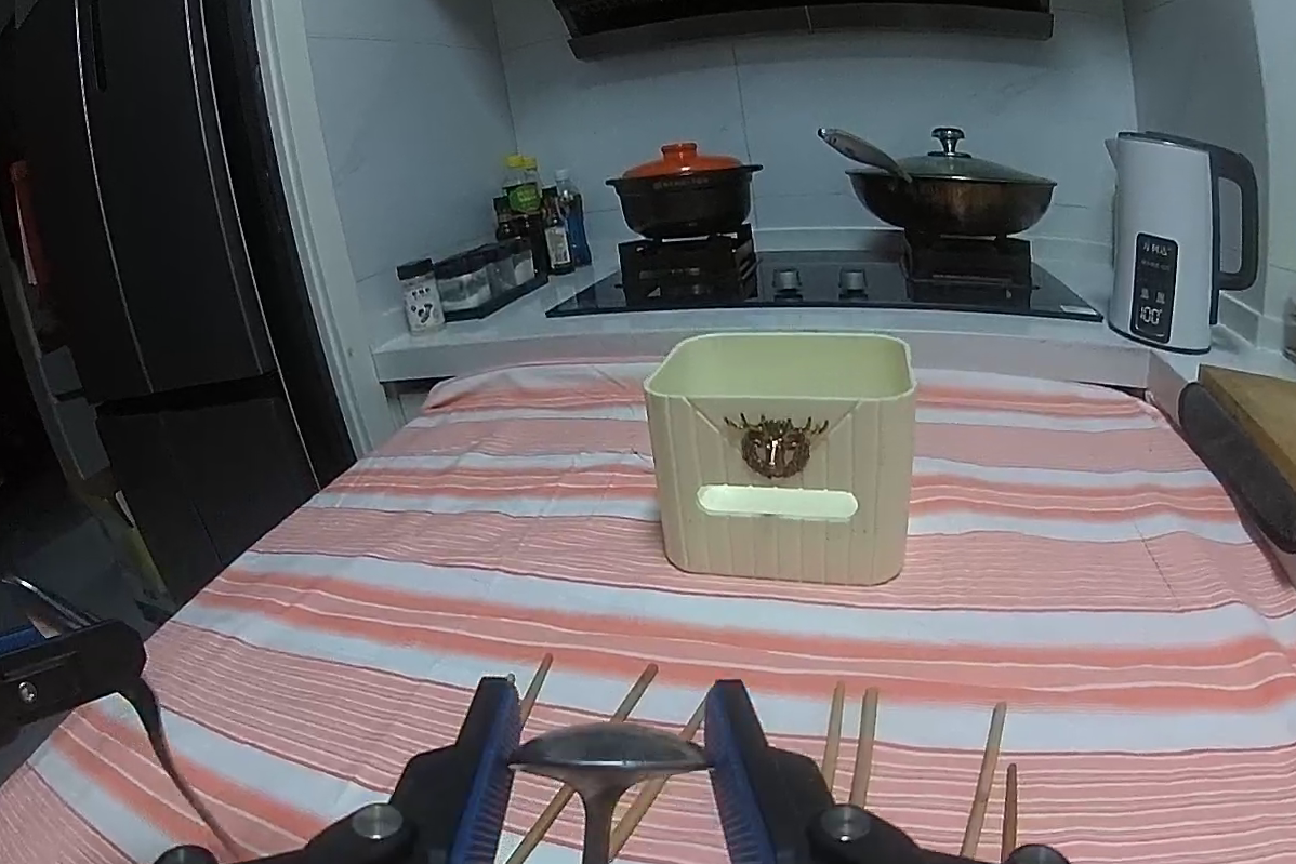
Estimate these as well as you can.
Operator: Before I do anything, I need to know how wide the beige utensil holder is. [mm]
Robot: 153
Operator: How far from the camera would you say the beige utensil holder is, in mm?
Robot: 358
